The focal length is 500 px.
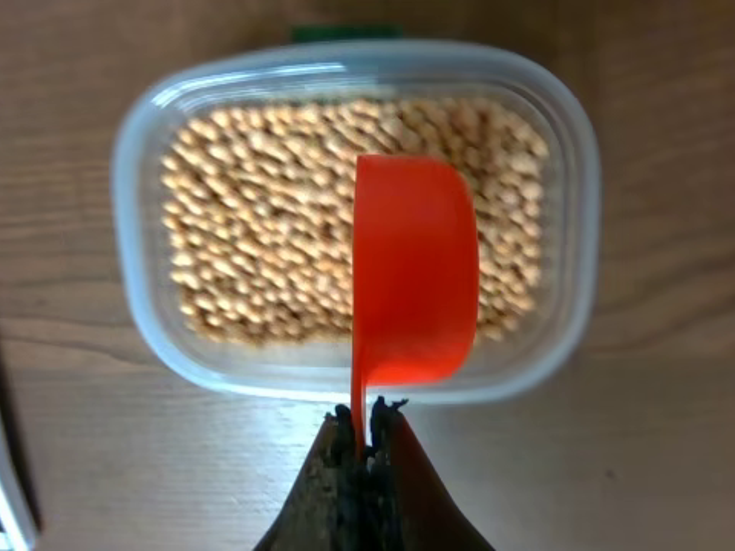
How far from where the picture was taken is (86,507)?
0.290 metres

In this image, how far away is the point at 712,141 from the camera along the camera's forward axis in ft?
0.705

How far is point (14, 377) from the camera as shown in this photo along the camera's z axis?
0.273 metres

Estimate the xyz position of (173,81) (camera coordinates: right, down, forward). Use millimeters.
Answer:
(-62, -62, 155)

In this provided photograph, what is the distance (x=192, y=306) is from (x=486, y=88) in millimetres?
130

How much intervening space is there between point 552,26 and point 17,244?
0.280m

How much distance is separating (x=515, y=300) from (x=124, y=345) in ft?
0.663

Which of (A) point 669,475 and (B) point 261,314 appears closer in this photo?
(B) point 261,314

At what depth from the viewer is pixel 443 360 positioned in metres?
0.105

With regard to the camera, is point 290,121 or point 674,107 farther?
point 674,107

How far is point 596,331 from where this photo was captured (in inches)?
9.36

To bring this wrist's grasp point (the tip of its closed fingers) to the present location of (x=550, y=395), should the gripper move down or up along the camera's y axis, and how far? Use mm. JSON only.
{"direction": "down", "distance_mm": 25}

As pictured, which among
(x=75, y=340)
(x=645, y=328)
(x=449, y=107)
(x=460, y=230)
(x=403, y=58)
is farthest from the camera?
(x=75, y=340)

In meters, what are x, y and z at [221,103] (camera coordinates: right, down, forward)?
(-0.050, -0.059, 0.168)

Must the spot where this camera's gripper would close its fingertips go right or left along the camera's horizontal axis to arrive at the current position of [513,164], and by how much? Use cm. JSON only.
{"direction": "right", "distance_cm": 5.4}

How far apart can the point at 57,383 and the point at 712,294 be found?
338 millimetres

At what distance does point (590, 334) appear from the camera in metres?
0.238

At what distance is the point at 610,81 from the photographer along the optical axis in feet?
0.696

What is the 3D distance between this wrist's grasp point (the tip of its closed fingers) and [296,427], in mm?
179

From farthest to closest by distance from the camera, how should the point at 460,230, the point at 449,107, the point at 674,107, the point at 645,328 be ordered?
1. the point at 645,328
2. the point at 674,107
3. the point at 449,107
4. the point at 460,230

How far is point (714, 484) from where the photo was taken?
0.821 ft

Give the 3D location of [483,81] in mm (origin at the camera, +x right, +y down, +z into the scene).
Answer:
(36, -61, 158)

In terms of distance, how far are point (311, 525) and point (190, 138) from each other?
14.9cm

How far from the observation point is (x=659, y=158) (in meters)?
0.218

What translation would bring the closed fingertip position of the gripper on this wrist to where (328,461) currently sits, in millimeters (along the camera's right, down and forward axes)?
(-2, -5, -17)

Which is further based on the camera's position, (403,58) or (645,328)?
(645,328)

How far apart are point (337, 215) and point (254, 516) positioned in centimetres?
19.5
